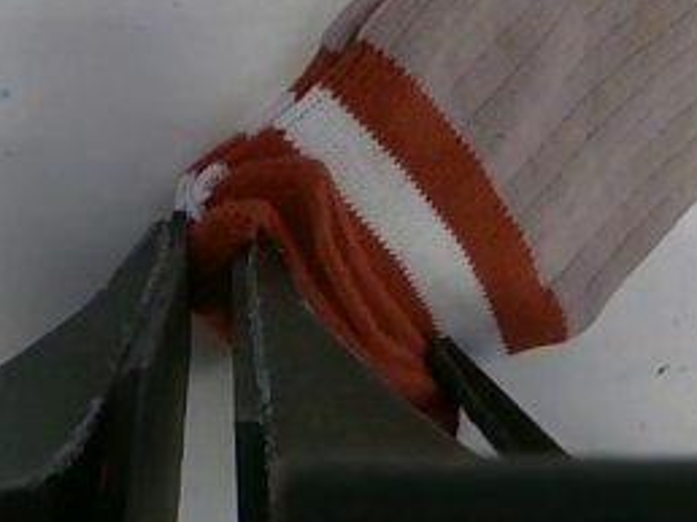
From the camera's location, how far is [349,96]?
0.158 metres

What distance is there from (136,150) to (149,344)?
0.045 m

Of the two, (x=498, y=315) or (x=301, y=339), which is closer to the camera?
(x=301, y=339)

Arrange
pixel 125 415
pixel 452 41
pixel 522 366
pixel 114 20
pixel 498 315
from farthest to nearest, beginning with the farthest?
pixel 522 366
pixel 498 315
pixel 452 41
pixel 114 20
pixel 125 415

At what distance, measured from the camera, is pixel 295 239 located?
15.7 centimetres

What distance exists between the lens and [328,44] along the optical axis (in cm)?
15.6

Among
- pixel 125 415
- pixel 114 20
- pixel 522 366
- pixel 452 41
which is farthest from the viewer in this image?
pixel 522 366

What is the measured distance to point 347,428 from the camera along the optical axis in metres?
0.083

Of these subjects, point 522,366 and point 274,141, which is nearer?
point 274,141

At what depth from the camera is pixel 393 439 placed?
0.080m

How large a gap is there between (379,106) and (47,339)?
7.6cm

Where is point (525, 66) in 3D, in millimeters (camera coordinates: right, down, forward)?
(28, -31, 171)

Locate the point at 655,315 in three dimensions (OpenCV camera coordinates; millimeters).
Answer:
(62, 10, 225)

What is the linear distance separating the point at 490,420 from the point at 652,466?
0.435 feet

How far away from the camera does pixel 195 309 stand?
161mm

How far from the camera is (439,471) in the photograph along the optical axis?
36 millimetres

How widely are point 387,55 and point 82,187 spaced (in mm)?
49

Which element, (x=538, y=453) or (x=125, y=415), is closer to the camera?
(x=125, y=415)

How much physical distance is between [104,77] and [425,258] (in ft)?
0.206

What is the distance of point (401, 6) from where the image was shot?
15.7 centimetres

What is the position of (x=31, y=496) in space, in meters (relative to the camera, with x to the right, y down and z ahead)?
(-0.019, 0.014, 0.062)

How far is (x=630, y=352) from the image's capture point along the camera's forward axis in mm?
227

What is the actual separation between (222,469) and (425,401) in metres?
0.036
